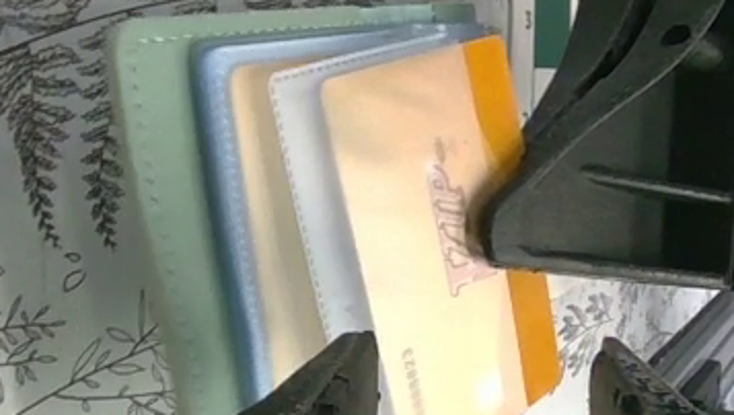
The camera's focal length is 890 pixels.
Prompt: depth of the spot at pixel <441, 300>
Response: 7.3 inches

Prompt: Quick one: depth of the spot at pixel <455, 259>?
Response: 7.4 inches

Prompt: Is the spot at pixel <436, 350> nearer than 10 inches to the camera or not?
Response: yes

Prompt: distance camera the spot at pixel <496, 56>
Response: 7.7 inches

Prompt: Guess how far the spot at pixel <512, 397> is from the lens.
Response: 8.0 inches

